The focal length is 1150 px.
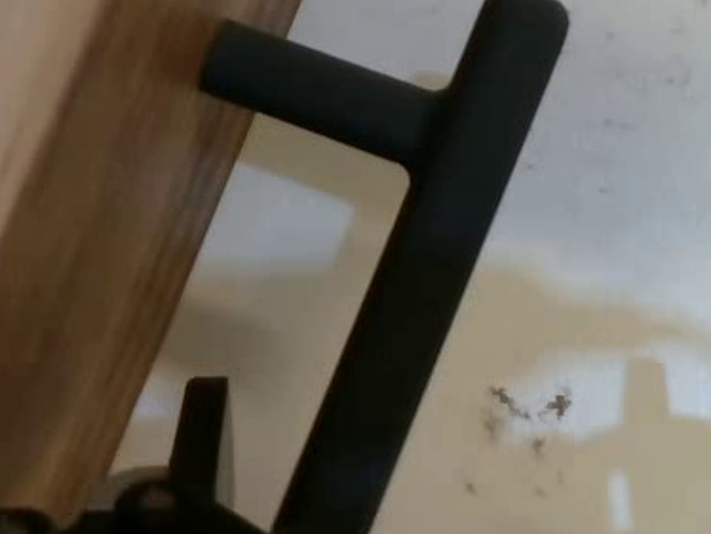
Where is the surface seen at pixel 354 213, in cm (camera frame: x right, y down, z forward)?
(0.0, -1.2, 26.0)

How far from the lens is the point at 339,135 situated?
194 millimetres

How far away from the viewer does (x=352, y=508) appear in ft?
0.603

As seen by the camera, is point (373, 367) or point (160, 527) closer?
point (160, 527)

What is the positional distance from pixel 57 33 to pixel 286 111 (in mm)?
57

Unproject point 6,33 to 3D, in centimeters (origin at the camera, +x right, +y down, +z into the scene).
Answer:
(-4.4, -3.0, 14.2)

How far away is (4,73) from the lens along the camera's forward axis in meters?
0.142

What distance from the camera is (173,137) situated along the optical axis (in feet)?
0.640

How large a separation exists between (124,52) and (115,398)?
90mm

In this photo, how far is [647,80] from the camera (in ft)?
0.840

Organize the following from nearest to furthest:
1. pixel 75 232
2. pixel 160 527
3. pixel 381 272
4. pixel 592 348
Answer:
pixel 160 527
pixel 75 232
pixel 381 272
pixel 592 348

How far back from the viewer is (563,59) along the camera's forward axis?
0.258m

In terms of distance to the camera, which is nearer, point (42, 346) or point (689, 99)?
point (42, 346)

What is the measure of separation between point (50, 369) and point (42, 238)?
32 millimetres

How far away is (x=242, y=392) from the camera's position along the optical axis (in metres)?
0.259

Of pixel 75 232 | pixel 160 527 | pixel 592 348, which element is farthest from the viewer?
pixel 592 348

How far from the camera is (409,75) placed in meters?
0.261

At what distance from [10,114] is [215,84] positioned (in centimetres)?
5.7

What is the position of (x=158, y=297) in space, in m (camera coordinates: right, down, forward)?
(-0.039, 0.006, 0.228)

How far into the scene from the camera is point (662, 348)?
251 mm

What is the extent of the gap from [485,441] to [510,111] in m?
0.091

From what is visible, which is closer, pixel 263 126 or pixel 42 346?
pixel 42 346

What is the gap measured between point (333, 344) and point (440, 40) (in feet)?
0.240
